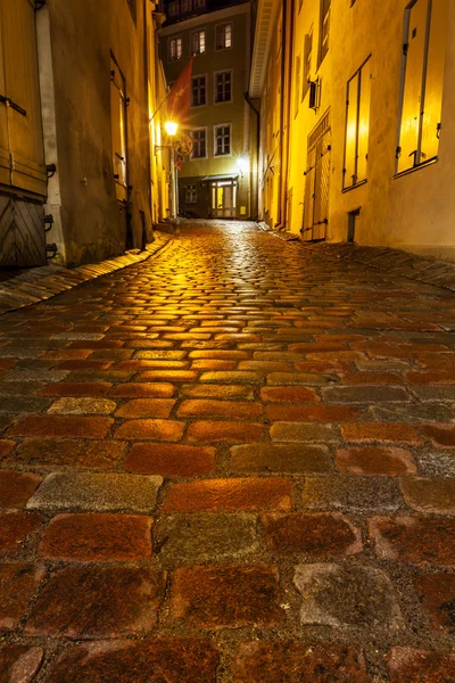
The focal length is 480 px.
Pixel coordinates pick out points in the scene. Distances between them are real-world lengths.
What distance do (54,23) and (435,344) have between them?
5.69 meters

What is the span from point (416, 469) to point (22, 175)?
5138 millimetres

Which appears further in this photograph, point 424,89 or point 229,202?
point 229,202

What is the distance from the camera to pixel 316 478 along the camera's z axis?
135 centimetres

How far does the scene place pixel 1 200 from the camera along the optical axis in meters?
4.95

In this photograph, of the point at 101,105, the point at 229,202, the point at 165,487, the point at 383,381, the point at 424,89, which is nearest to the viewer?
the point at 165,487

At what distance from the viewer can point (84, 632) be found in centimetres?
86

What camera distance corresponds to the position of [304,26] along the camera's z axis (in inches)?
537

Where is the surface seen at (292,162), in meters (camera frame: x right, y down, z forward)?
(2.15, -5.90, 15.81)

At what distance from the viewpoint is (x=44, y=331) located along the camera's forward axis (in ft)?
10.5

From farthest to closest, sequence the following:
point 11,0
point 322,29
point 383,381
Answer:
point 322,29 → point 11,0 → point 383,381

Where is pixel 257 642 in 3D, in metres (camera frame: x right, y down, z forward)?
(0.05, 0.52, 0.84)

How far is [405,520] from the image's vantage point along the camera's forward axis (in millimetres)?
1156

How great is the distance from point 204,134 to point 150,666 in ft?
104

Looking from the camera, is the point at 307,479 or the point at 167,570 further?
the point at 307,479

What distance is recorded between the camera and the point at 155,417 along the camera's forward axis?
5.90 feet

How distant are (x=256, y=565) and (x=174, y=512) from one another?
27cm

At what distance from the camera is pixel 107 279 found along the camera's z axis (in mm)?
6066

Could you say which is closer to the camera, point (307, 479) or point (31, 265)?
point (307, 479)

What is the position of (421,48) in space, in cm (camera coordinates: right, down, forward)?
(235, -355, 582)

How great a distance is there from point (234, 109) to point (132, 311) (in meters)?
28.1

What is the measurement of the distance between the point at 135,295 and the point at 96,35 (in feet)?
16.3

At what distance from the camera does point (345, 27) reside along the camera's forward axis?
30.6 feet
